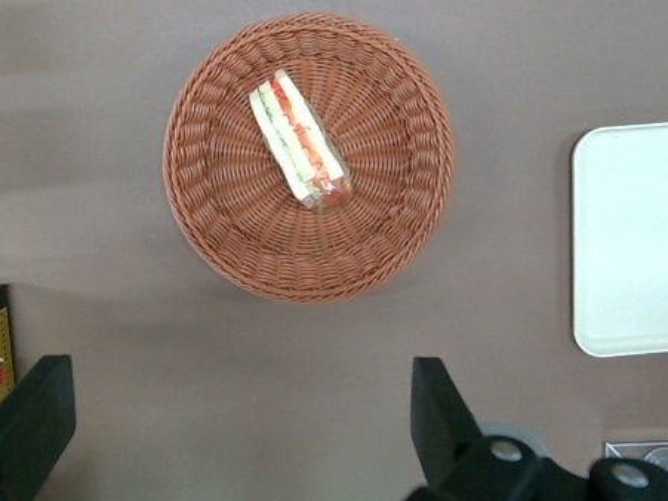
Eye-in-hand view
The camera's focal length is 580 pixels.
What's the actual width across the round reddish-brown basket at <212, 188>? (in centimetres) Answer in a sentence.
For the round reddish-brown basket at <212, 188>, the width is 29 centimetres.

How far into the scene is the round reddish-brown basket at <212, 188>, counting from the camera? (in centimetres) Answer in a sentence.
The distance from the camera to the round reddish-brown basket at <212, 188> is 62 centimetres.

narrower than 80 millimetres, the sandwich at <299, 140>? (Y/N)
Y

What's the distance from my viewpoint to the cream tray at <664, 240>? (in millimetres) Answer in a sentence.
The cream tray at <664, 240> sits 644 millimetres from the camera.

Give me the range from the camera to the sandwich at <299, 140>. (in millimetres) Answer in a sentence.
The camera is separated from the sandwich at <299, 140> by 526 millimetres.

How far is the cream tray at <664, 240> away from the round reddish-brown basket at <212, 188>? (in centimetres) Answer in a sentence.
The estimated distance from the round reddish-brown basket at <212, 188> to the cream tray at <664, 240> is 51 centimetres.

